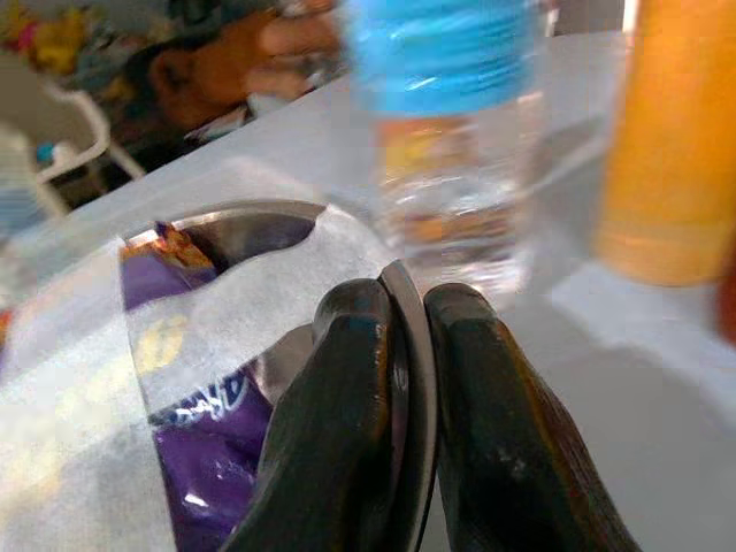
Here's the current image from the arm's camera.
| camera-to-spot at (500, 286) distance | 0.205 meters. |
| depth to the spot at (512, 242) | 0.182 meters. |
| distance camera to the spot at (375, 252) | 0.123 meters. |
